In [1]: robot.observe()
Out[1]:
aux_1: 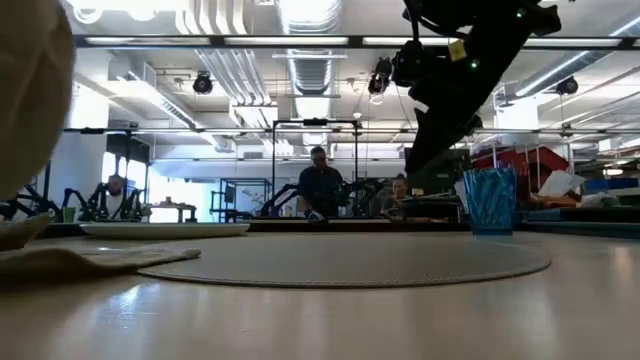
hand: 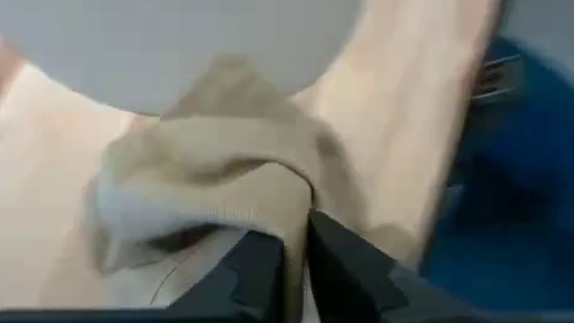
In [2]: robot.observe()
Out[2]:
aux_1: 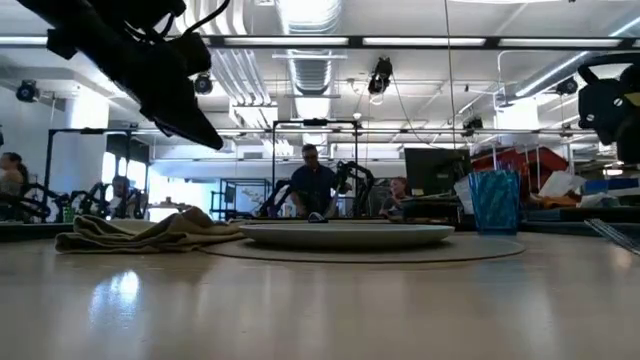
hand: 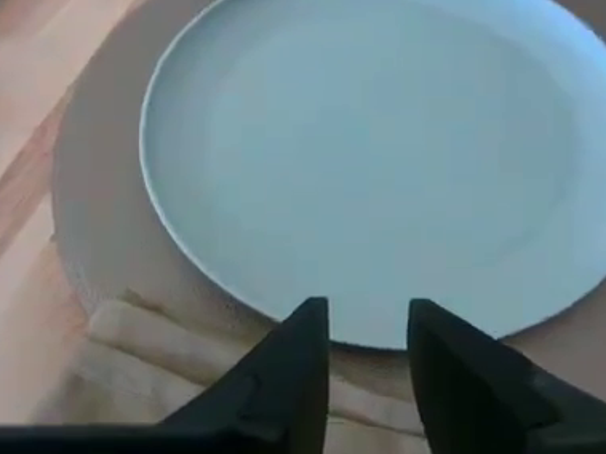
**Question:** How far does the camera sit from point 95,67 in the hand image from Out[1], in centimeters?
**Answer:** 29.7

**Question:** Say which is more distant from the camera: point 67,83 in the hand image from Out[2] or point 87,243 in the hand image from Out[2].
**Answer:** point 67,83 in the hand image from Out[2]

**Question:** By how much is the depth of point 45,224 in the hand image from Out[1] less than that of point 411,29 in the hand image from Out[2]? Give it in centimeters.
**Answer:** 5.8

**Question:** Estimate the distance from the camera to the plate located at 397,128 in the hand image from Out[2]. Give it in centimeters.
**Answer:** 28.9

